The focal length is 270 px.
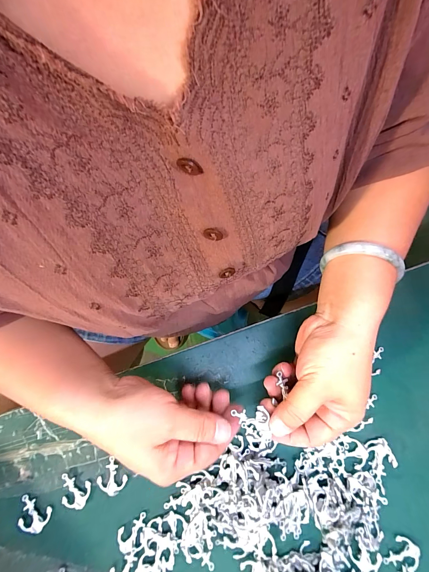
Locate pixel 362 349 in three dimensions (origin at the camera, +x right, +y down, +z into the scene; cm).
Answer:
(10.8, 4.6, 19.2)

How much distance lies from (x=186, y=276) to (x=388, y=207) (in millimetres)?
181

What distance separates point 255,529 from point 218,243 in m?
0.258

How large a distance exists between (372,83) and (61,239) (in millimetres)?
200

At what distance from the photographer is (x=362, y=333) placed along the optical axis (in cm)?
19.5

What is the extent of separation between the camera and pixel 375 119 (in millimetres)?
170

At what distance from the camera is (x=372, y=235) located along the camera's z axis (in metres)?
0.227

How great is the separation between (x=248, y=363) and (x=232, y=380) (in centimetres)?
2.4

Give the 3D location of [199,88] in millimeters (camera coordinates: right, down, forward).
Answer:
(-6, -92, 128)

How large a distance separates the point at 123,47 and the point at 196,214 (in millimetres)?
80

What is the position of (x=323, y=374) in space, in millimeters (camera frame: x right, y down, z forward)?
(79, 63, 190)

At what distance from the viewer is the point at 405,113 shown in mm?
183

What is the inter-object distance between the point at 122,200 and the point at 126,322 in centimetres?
9.3

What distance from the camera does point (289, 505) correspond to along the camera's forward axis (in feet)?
0.809

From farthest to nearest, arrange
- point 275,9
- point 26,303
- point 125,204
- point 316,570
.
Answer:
point 316,570 → point 26,303 → point 125,204 → point 275,9

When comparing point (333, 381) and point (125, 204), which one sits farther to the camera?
point (333, 381)

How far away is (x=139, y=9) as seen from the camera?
112 millimetres

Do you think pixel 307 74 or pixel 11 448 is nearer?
pixel 307 74

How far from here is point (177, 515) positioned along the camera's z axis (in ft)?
0.856

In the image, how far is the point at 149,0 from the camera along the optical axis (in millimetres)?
111

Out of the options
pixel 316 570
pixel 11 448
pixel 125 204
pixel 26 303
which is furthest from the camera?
pixel 11 448

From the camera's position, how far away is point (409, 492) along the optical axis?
0.259 meters

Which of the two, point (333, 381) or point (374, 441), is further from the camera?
point (374, 441)
